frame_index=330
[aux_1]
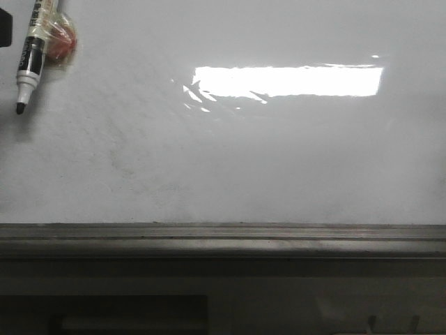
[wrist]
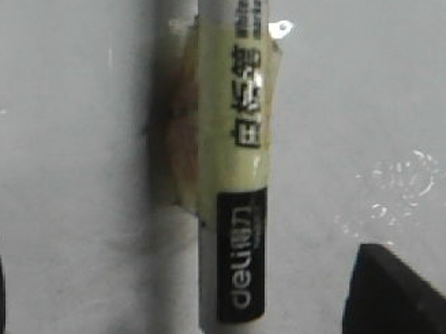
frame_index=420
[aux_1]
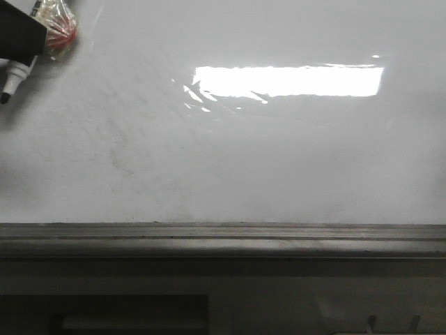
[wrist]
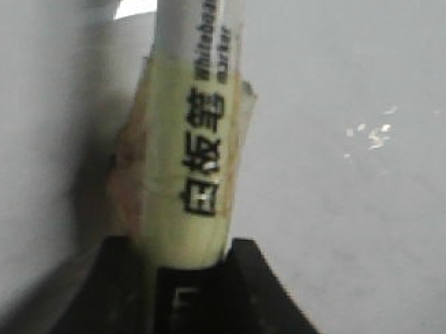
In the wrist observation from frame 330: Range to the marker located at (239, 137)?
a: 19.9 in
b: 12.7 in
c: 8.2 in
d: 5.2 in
d
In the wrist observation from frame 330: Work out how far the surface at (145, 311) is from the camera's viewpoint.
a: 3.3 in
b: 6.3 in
b
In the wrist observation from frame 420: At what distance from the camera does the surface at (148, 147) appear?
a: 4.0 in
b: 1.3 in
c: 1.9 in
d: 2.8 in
a
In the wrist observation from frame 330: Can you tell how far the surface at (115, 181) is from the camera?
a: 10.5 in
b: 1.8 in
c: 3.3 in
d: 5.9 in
d
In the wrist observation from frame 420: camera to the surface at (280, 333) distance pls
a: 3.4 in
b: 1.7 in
a
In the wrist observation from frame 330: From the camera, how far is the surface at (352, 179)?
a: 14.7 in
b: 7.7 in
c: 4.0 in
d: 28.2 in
b
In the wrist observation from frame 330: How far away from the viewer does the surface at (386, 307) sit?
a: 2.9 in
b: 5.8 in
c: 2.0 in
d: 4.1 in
d
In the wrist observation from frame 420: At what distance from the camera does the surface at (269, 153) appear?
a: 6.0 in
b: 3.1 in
a
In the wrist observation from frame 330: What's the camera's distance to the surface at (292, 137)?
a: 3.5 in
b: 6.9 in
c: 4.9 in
b
